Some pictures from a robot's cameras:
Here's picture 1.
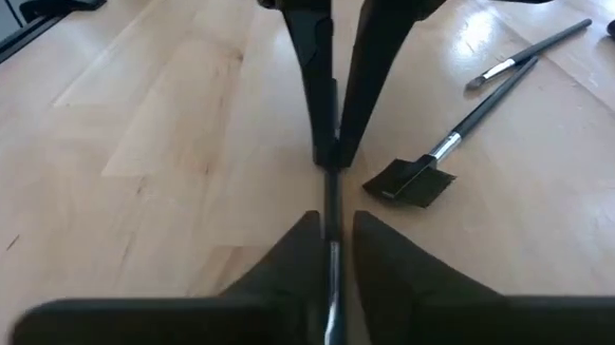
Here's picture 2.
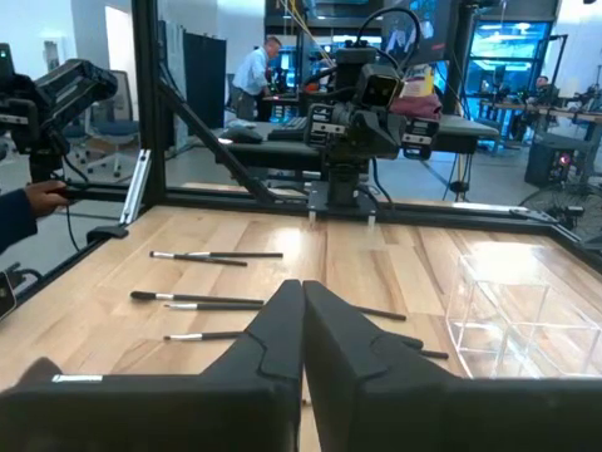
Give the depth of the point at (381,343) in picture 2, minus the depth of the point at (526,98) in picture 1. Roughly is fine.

-95 millimetres.

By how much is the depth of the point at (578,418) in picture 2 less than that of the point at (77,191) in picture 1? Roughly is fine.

88 millimetres.

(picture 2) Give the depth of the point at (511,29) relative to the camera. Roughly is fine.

4717 millimetres.

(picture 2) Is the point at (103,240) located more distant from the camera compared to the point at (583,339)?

Yes.

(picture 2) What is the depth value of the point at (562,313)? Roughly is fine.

497 millimetres.

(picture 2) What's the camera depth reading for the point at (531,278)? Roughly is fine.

583 millimetres.

